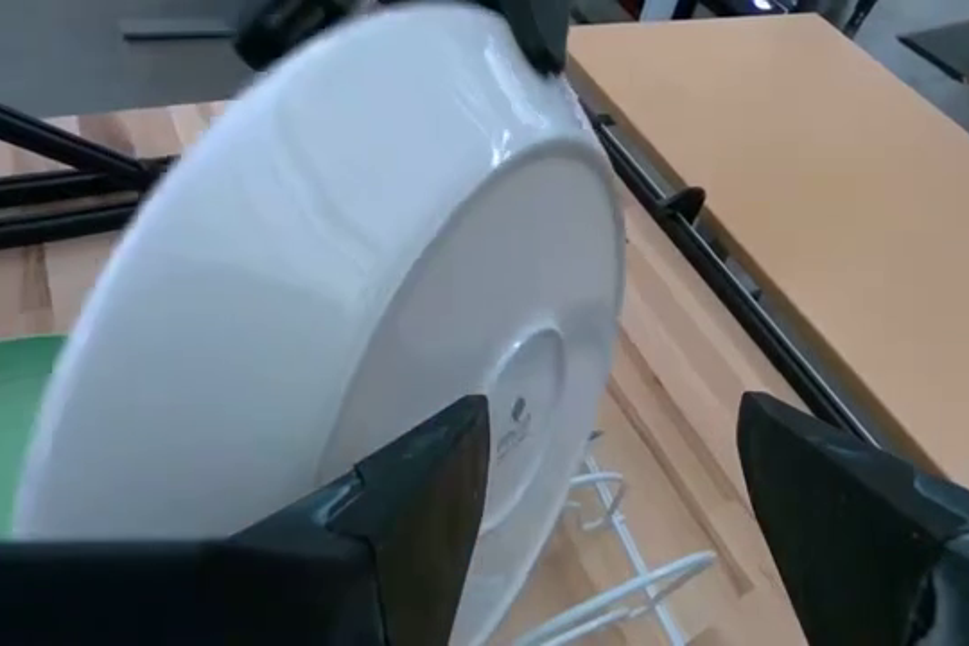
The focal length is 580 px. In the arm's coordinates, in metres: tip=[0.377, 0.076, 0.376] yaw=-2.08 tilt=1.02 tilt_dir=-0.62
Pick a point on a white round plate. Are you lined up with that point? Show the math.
White round plate: at (363, 271)
Going straight down, the gripper lands: below the picture
Gap right in the picture ≈ -0.050 m
Gap up in the picture ≈ 0.019 m
Picture right, in the arm's axes = (cos(yaw), sin(yaw)) = (cos(-2.08), sin(-2.08)) = (-0.487, -0.873)
Picture up, in the arm's axes = (-sin(yaw), cos(yaw)) = (0.873, -0.487)
Move = gap right × picture right + gap up × picture up = -0.050 × (-0.487, -0.873) + 0.019 × (0.873, -0.487) = (0.041, 0.034) m
Goal = tip + move = (0.377, 0.076) + (0.041, 0.034) = (0.418, 0.110) m
Length of the move = √(0.041² + 0.034²) = 0.053 m
Lined up (within 0.02 m)? 0.053 ≥ 0.02, so no
